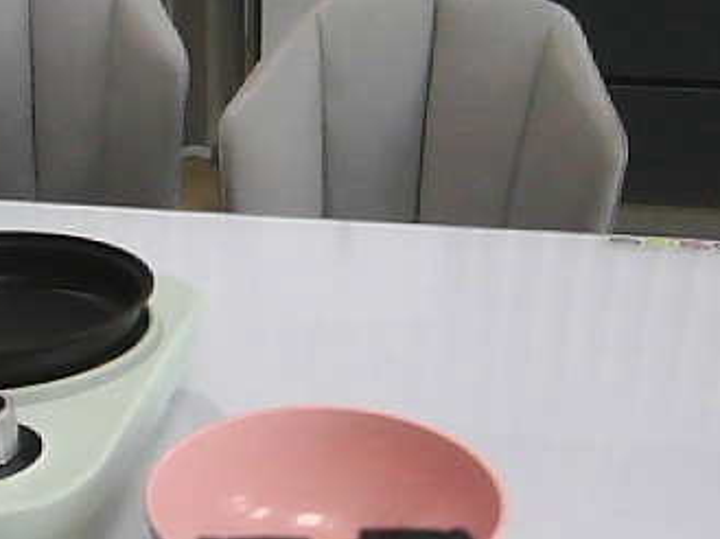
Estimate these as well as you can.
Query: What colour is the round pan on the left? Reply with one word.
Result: Black
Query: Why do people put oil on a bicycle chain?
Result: Oil reduces friction and helps prevent rust, so the chain runs smoothly and wears more slowly.
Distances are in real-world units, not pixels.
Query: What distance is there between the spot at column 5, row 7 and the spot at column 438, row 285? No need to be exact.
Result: I'd say 123 centimetres.
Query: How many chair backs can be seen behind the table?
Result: Two chair backs
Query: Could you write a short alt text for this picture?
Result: A pink bowl and a pan on a pale green cooker sit on a white table with padded chairs behind it.
